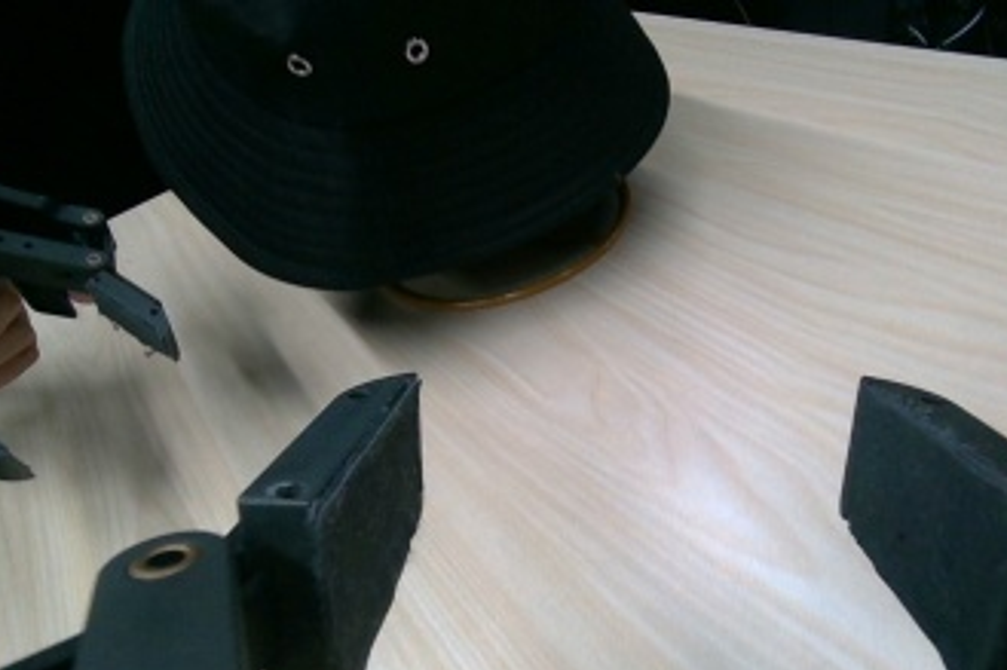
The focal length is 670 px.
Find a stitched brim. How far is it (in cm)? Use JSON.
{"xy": [371, 206], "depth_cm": 27.1}
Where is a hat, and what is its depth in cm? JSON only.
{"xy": [381, 136], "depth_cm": 26.0}
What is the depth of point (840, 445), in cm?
23.9
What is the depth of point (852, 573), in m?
0.205
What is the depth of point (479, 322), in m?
0.338
